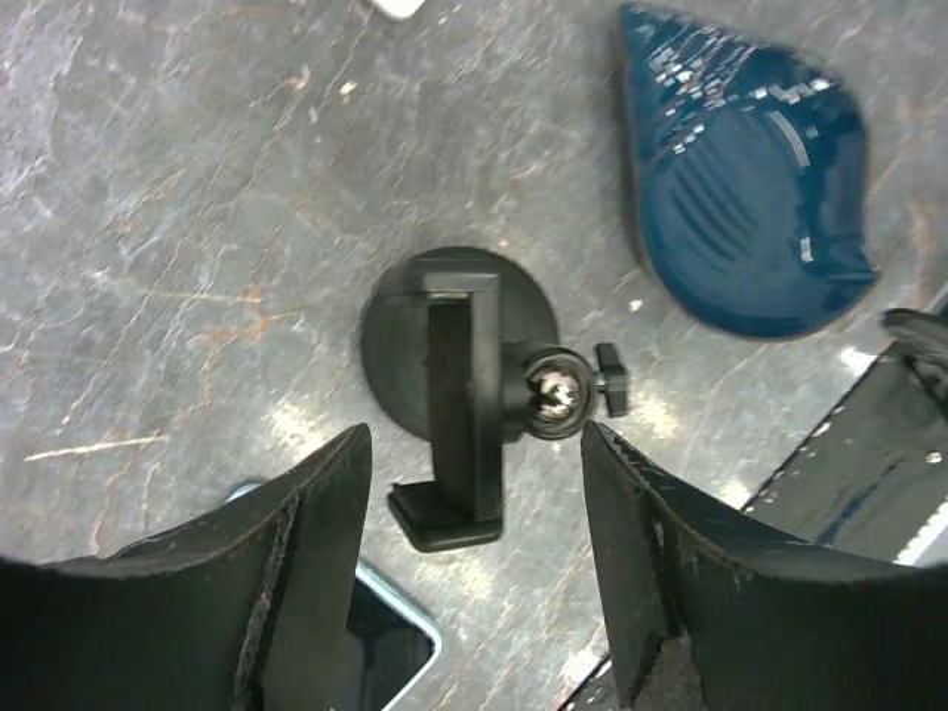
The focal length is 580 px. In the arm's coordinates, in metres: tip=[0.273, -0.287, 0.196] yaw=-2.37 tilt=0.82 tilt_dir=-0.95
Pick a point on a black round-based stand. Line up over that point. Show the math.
Black round-based stand: at (393, 347)
Where the gripper would land: (475, 430)
Gap right in the picture ≈ -0.019 m
Gap up in the picture ≈ 0.011 m
Picture right, in the arm's axes = (cos(yaw), sin(yaw)) = (cos(-2.37), sin(-2.37)) = (-0.717, -0.697)
Picture up, in the arm's axes = (-sin(yaw), cos(yaw)) = (0.697, -0.717)
Move = gap right · picture right + gap up · picture up = -0.019 · (-0.717, -0.697) + 0.011 · (0.697, -0.717) = (0.021, 0.005) m
Goal = tip + move = (0.273, -0.287) + (0.021, 0.005) = (0.294, -0.282) m
Distance to move = √(0.021² + 0.005²) = 0.022 m
Lined up to begin with (within 0.02 m)? 0.022 ≥ 0.02, so no
